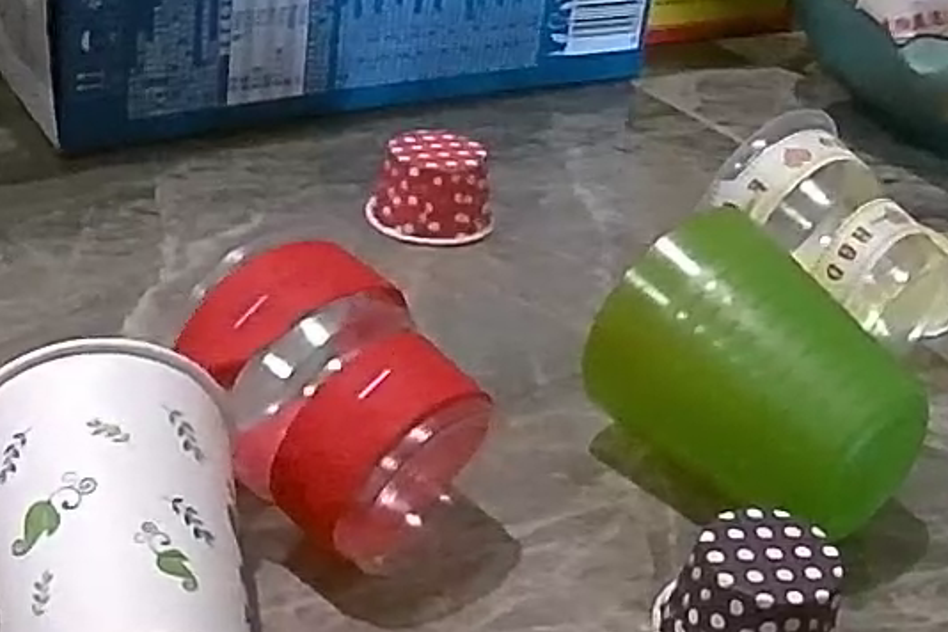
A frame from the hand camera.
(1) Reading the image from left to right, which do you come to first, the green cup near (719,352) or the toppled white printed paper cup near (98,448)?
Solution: The toppled white printed paper cup
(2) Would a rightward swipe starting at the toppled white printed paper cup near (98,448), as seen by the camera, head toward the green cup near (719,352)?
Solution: Yes
